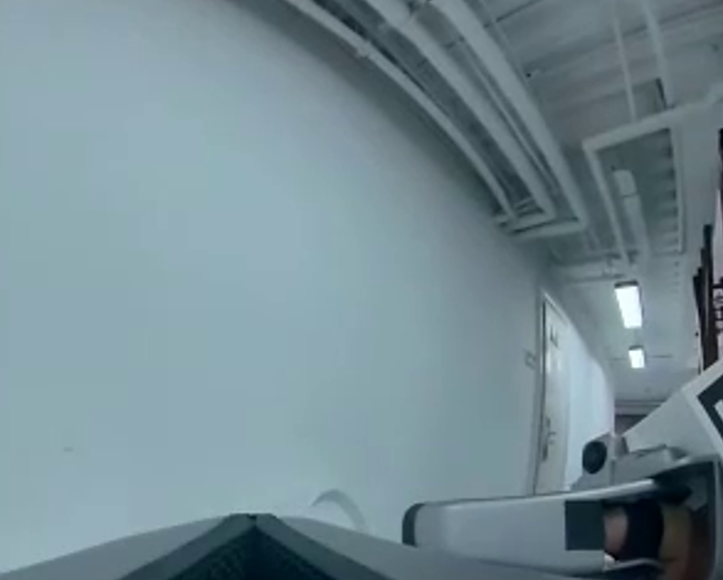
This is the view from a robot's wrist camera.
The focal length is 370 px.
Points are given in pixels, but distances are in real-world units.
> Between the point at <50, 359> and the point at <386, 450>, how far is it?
roughly 42.7 in
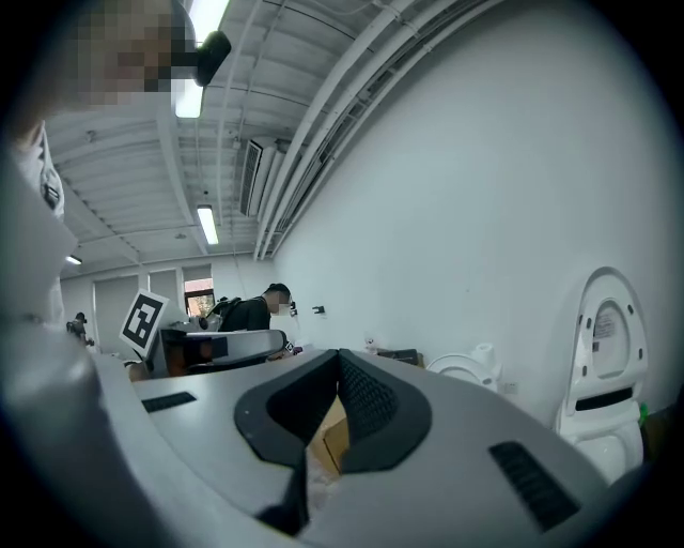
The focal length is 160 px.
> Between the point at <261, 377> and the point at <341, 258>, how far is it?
roughly 64.0 in
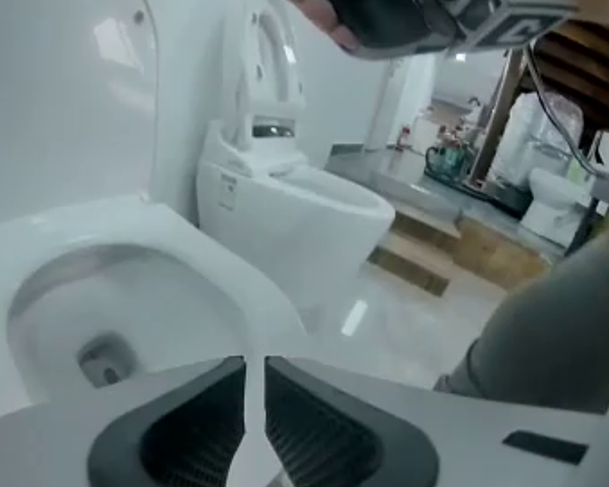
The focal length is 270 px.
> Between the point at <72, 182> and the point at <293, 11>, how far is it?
roughly 47.2 in
